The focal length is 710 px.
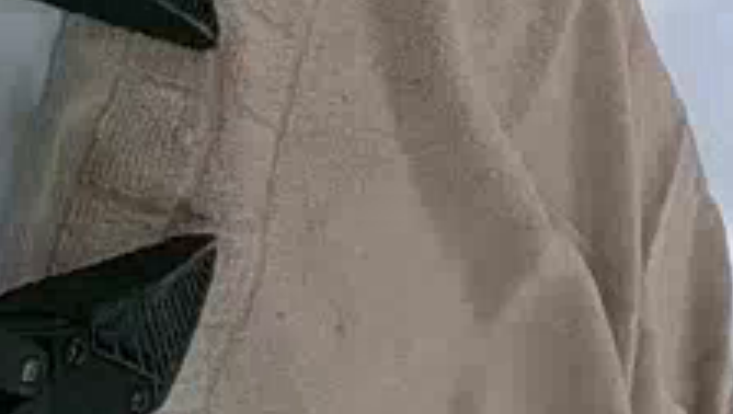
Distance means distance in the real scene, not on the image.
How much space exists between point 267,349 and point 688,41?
37.9 cm

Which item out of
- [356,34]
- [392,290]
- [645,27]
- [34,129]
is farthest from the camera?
[645,27]

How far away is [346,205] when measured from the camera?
28.7cm

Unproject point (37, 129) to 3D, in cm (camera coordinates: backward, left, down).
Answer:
(-21.6, 9.3, -2.3)

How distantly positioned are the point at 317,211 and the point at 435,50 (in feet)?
0.258

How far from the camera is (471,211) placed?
320 mm

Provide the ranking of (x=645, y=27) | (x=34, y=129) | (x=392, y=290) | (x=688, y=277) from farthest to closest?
(x=688, y=277), (x=645, y=27), (x=392, y=290), (x=34, y=129)

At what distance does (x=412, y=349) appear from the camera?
1.071 ft

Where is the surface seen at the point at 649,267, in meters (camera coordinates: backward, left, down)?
(-0.432, -0.177, 0.039)

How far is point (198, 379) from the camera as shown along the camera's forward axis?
0.256 metres

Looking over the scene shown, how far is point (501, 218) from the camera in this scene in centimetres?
32.6

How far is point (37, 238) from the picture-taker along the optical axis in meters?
0.217

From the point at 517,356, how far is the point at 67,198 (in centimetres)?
23.5

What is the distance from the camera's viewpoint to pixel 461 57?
28.7cm

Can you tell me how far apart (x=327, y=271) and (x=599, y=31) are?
187 mm

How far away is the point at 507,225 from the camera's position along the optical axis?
32.9 cm

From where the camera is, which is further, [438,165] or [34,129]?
[438,165]

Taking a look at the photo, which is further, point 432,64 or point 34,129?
point 432,64

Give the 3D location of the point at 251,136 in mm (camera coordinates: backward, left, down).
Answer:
(-247, 38, -24)

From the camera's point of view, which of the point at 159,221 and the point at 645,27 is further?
the point at 645,27

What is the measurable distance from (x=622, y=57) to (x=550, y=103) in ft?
0.165

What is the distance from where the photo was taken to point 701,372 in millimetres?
549

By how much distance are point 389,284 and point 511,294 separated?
0.073 m
